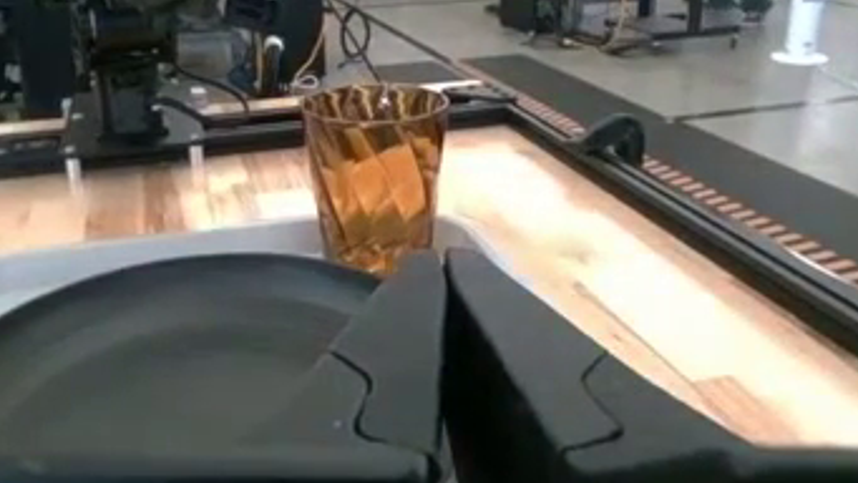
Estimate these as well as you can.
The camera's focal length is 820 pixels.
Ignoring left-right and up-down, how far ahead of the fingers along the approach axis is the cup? About 0.335 meters.
